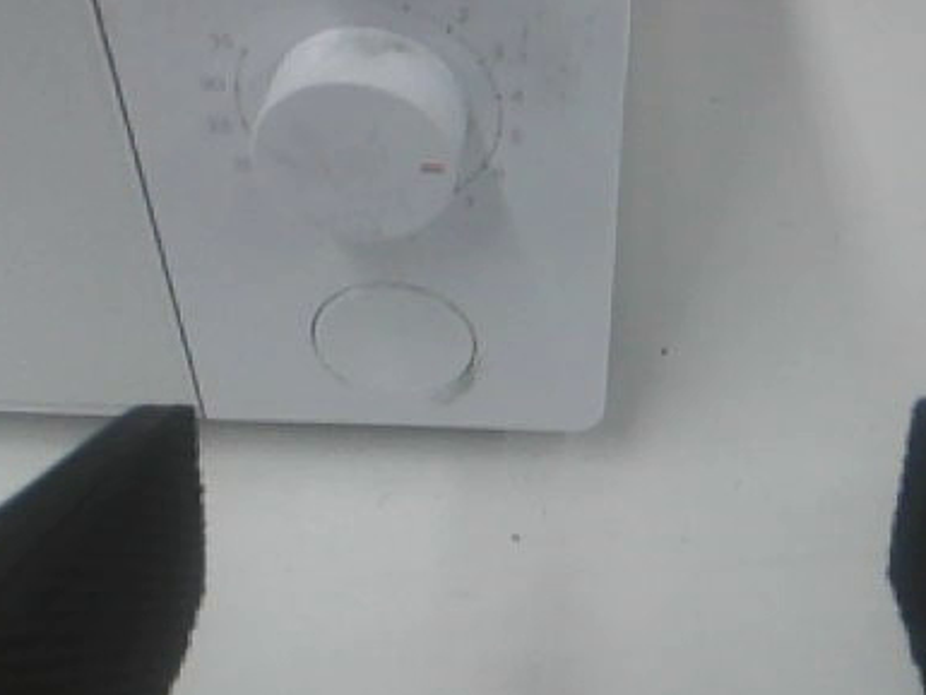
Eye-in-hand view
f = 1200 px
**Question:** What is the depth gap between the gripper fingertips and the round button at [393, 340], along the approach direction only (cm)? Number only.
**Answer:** 13.1

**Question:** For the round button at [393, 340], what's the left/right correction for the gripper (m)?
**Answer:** 0.030 to the left

